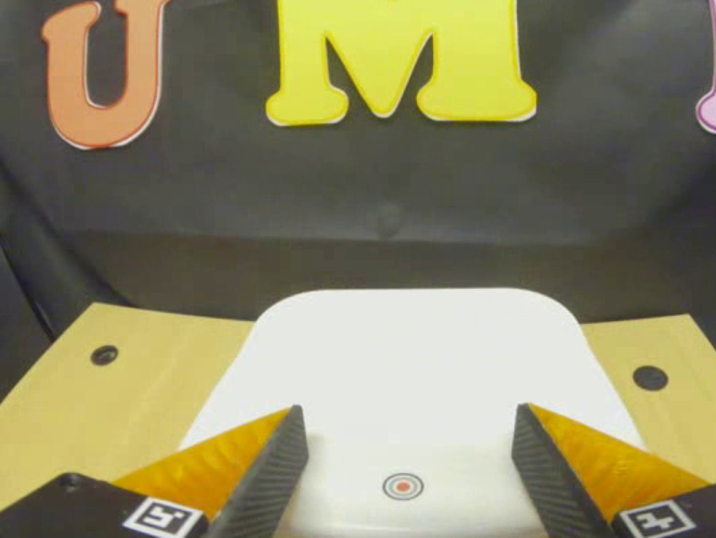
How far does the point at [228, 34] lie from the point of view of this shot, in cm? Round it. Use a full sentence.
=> The z-distance from the camera to the point at [228, 34] is 47 cm.
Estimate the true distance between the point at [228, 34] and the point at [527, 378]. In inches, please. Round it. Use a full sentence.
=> The point at [228, 34] and the point at [527, 378] are 22 in apart.
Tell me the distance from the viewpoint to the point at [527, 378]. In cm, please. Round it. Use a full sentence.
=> From the viewpoint of this photo, the point at [527, 378] is 19 cm away.
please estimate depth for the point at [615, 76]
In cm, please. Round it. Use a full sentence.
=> In camera coordinates, the point at [615, 76] has a depth of 39 cm.
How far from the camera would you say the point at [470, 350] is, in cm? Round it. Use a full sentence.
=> In camera coordinates, the point at [470, 350] has a depth of 22 cm.
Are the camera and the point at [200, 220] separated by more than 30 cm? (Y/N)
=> Y
